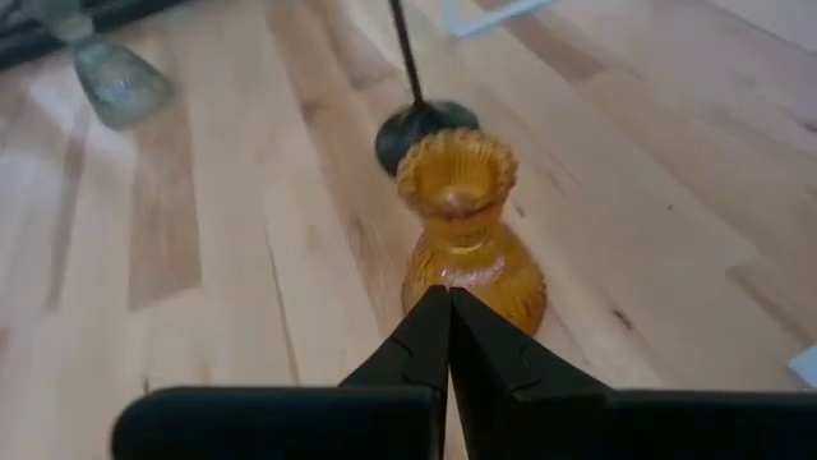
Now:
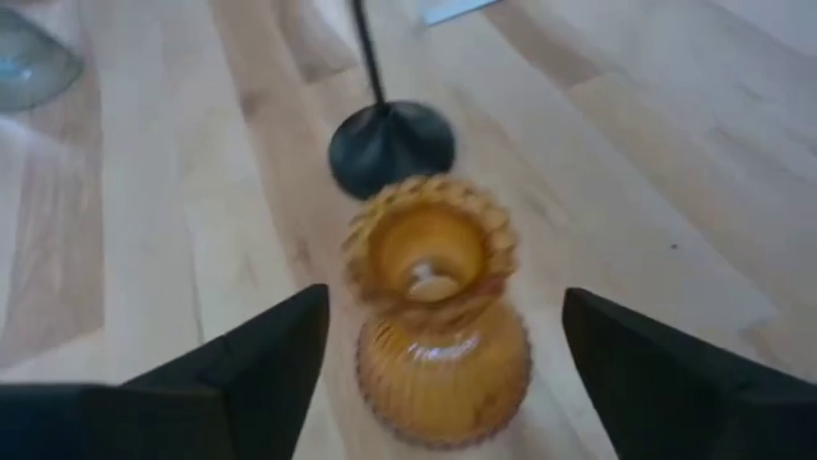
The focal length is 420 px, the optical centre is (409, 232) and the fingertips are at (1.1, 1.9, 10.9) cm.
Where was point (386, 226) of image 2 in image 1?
[425, 163]
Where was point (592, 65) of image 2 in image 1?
[598, 62]
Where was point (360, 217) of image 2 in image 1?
[405, 160]
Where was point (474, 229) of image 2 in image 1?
[486, 161]
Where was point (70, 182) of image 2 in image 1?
[168, 178]
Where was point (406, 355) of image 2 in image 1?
[442, 275]
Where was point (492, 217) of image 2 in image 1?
[498, 151]
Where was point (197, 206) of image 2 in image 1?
[270, 190]
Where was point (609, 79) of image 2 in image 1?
[614, 74]
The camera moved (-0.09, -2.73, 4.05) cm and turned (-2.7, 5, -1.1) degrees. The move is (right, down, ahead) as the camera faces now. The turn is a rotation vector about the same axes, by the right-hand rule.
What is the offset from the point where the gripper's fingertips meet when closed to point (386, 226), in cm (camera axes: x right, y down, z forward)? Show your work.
Match in image 1: (425, 163)
Lens distortion: small
Corrected for the turn = (425, 163) rotated by (2.7, -5, 1.1) degrees = (390, 142)
Shift in y = 142 - 226 = -84 px
Pixels from centre = 142 - 232 = -90 px
Depth = (focal length · move down - pixels from centre · move ahead) / shift = (420 · (-2.73) - (-90) · 4.05) / (-84) = (-1146.6 - (-364.5)) / (-84) = -782.1 / (-84) = 9.3 cm
Right of the camera = (x - centre x) · depth / focal length = (386 - 409) · 9.3 / 420 = -0.5 cm
Down from the camera = (y - centre y) · depth / focal length = (226 - 232) · 9.3 / 420 = -0.1 cm
Offset = (right, down, depth) - fingertips = (-0.5, -0.1, 9.3) - (1.1, 1.9, 10.9) = (-1.6, -2.0, -1.6) cm
Between the fingers? no
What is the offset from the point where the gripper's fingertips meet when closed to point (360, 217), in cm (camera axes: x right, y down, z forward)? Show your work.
Match in image 1: (405, 160)
Lens distortion: small
Corrected for the turn = (405, 160) rotated by (2.7, -5, 1.1) degrees = (370, 139)
Shift in y = 139 - 217 = -78 px
Pixels from centre = 139 - 232 = -93 px
Depth = (focal length · move down - pixels from centre · move ahead) / shift = (420 · (-2.73) - (-93) · 4.05) / (-78) = (-1146.6 - (-376.65)) / (-78) = -769.95 / (-78) = 9.9 cm
Right of the camera = (x - centre x) · depth / focal length = (360 - 409) · 9.9 / 420 = -1.2 cm
Down from the camera = (y - centre y) · depth / focal length = (217 - 232) · 9.9 / 420 = -0.4 cm
Offset = (right, down, depth) - fingertips = (-1.2, -0.4, 9.9) - (1.1, 1.9, 10.9) = (-2.3, -2.3, -1.0) cm
Between the fingers? no
